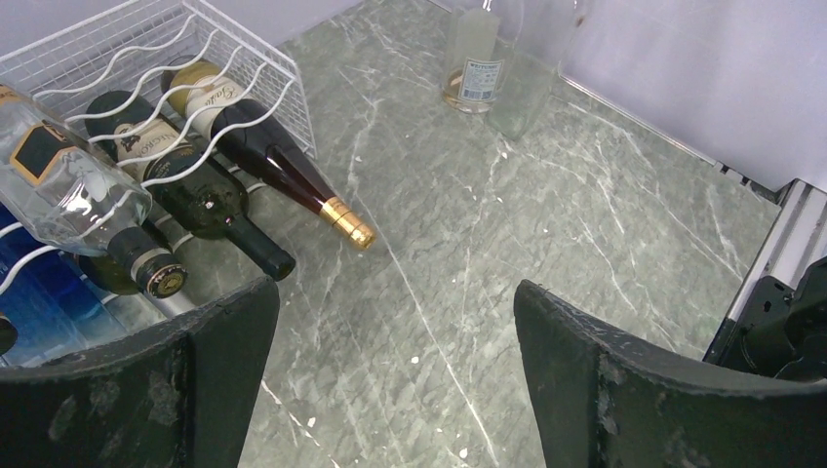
the wine bottle seen at (259,146) distance from the labelled bottle seen at (78,204) ... 20.2 centimeters
the rack distance from viewpoint ... 45.3 centimeters
the small paper label seen at (481,75) grip opening ... 4.4 centimeters
the small paper label seen at (481,75) depth ... 54.7 centimeters
the labelled bottle seen at (78,204) distance from lens ... 29.6 centimeters
